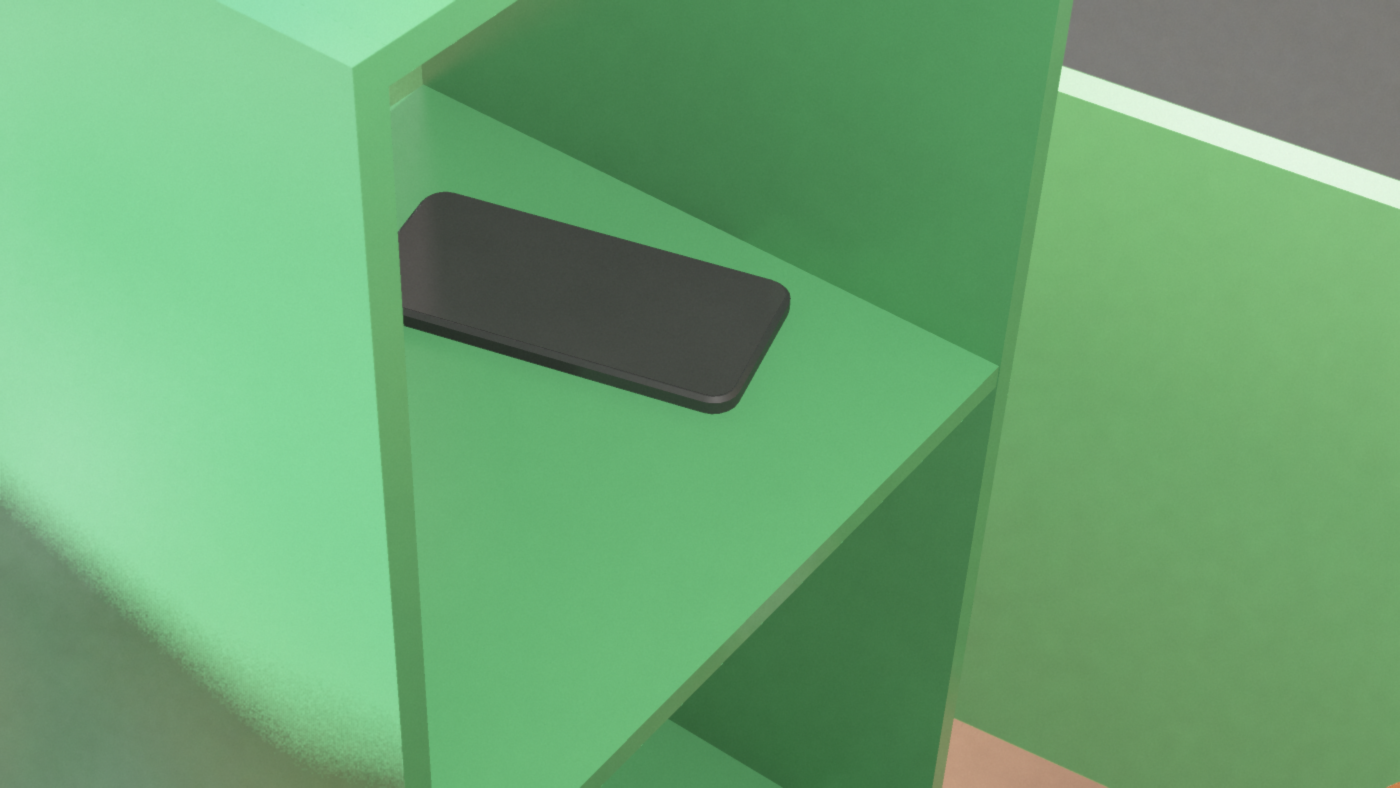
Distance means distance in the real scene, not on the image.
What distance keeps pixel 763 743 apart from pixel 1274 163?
0.357 m

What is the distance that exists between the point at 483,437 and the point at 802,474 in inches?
4.19

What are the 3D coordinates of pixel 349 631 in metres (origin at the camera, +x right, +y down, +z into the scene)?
(-0.084, 0.057, 0.579)

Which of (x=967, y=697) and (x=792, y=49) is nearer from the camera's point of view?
(x=792, y=49)

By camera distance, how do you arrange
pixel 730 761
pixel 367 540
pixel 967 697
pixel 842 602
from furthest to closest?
pixel 967 697 → pixel 730 761 → pixel 842 602 → pixel 367 540

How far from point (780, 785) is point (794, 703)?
5.8cm

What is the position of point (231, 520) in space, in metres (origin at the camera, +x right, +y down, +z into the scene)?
(-0.113, 0.031, 0.585)

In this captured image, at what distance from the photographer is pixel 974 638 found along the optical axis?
1413 mm

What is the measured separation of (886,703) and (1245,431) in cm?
32.5

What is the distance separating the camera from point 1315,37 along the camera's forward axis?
2763 mm

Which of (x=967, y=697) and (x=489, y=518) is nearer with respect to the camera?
(x=489, y=518)

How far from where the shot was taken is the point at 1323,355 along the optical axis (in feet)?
3.821

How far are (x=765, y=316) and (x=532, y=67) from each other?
14.2 centimetres

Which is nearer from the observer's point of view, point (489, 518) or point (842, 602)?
point (489, 518)

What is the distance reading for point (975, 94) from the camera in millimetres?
778

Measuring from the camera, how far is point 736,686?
41.03 inches

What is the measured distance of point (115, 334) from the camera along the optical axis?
0.570 meters

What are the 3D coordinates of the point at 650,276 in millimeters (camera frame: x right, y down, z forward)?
(-17, -41, 854)

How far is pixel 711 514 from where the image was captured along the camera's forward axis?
780 mm

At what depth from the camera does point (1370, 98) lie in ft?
8.787

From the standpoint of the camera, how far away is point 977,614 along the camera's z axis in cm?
140.0

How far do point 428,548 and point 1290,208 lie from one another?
1.729 ft

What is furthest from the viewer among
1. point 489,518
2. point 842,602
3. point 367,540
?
point 842,602
